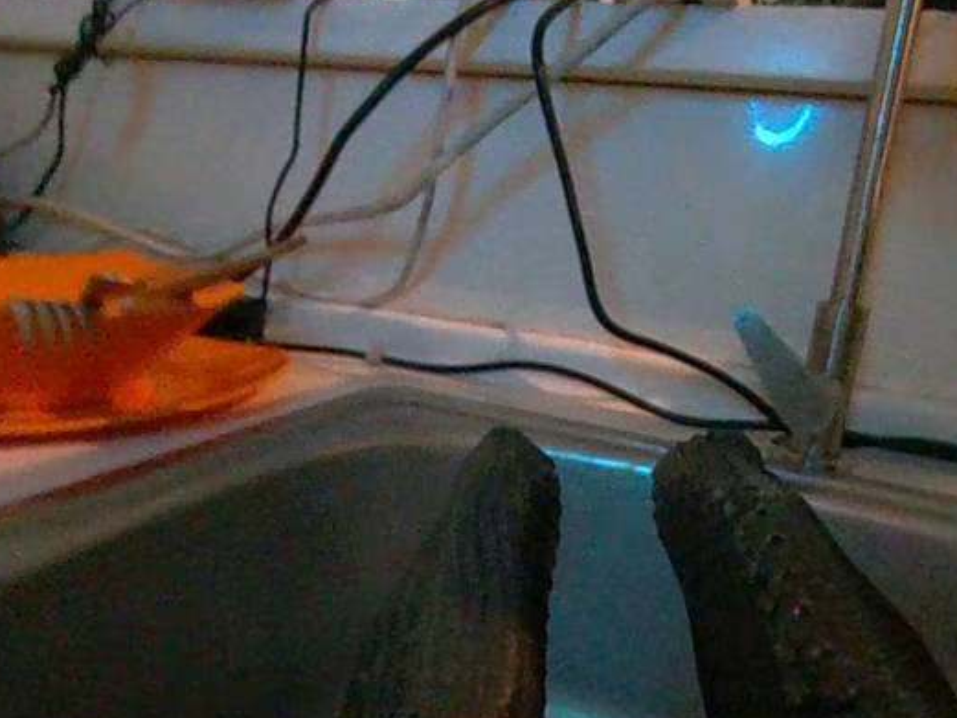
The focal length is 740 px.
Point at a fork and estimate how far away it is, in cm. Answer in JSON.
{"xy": [46, 324], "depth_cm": 28.0}
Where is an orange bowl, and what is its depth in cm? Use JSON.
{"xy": [83, 371], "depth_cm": 34.0}
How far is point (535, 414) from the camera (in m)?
0.432
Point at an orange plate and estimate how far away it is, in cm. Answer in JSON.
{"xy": [202, 375], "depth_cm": 39.6}
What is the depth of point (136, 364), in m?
0.351
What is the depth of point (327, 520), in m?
0.354
